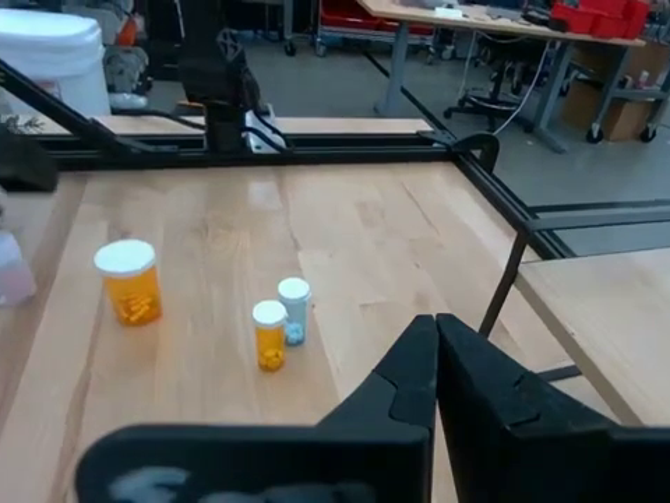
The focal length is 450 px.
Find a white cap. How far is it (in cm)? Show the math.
Location: (124, 257)
Endpoints: (94, 258), (154, 258)
Span in the image = 154 - 94 = 60 px
Actual span: about 4.6 cm
Depth = focal length * actual span / span in the image = 450 * 4.6 / 60 = 34.5 cm
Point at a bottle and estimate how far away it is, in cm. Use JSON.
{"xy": [295, 292], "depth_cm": 37.6}
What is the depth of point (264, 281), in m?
0.470
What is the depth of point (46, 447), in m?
0.306
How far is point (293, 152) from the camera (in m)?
0.671
